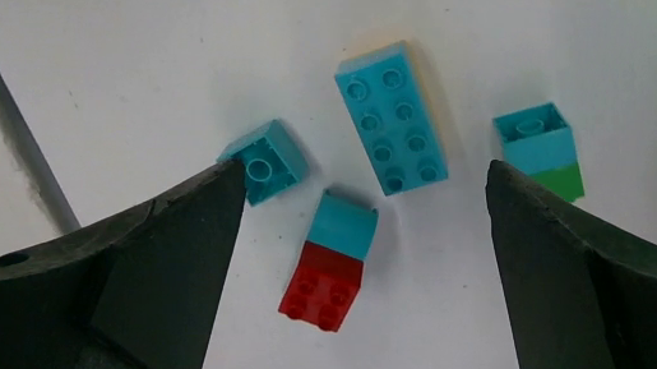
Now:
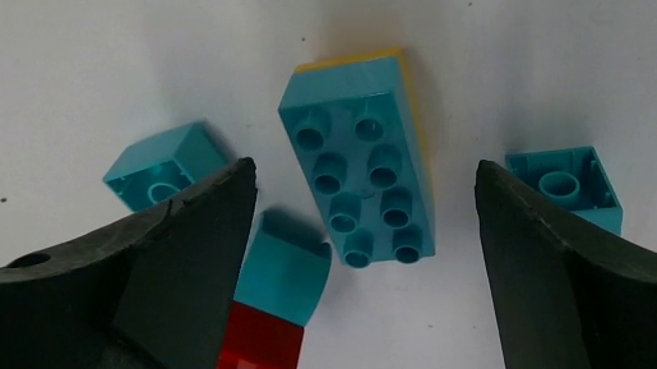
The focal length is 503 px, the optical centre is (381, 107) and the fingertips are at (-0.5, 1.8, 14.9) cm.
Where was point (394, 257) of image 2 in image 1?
[420, 178]
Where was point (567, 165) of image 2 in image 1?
[535, 114]
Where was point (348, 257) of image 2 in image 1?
[389, 182]
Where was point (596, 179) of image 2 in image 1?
[554, 117]
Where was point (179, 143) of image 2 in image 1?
[265, 129]
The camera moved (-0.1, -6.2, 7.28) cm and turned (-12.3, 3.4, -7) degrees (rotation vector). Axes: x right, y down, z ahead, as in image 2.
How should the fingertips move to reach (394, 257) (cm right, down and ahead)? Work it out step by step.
Match in image 1: (420, 178)
Lens distortion: small
With the camera's turn undone = (420, 178) rotated by (12.3, -3.4, 7) degrees = (388, 72)
Shift in y = 72 - 257 = -185 px
Pixels from centre = 72 - 107 = -35 px
Depth = (focal length * move down - pixels from centre * move ahead) / shift = (503 * (-6.2) - (-35) * 7.28) / (-185) = (-3118.6 - (-254.8)) / (-185) = -2863.8 / (-185) = 15.5 cm
Right of the camera = (x - centre x) * depth / focal length = (394 - 381) * 15.5 / 503 = 0.4 cm
Down from the camera = (y - centre y) * depth / focal length = (257 - 107) * 15.5 / 503 = 4.6 cm
Offset = (right, down, depth) - fingertips = (0.4, 4.6, 15.5) - (-0.5, 1.8, 14.9) = (0.9, 2.8, 0.6) cm
Between the fingers? no
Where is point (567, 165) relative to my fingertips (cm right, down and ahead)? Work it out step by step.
Match in image 1: (535, 114)
Lens distortion: small
With the camera's turn undone = (535, 114) rotated by (12.3, -3.4, 7) degrees = (510, 23)
Shift in y = 23 - 165 = -142 px
Pixels from centre = 23 - 107 = -84 px
Depth = (focal length * move down - pixels from centre * move ahead) / shift = (503 * (-6.2) - (-84) * 7.28) / (-142) = (-3118.6 - (-611.52)) / (-142) = -2507.08 / (-142) = 17.7 cm
Right of the camera = (x - centre x) * depth / focal length = (567 - 381) * 17.7 / 503 = 6.5 cm
Down from the camera = (y - centre y) * depth / focal length = (165 - 107) * 17.7 / 503 = 2.0 cm
Offset = (right, down, depth) - fingertips = (6.5, 2.0, 17.7) - (-0.5, 1.8, 14.9) = (7.0, 0.2, 2.8) cm
Between the fingers? no
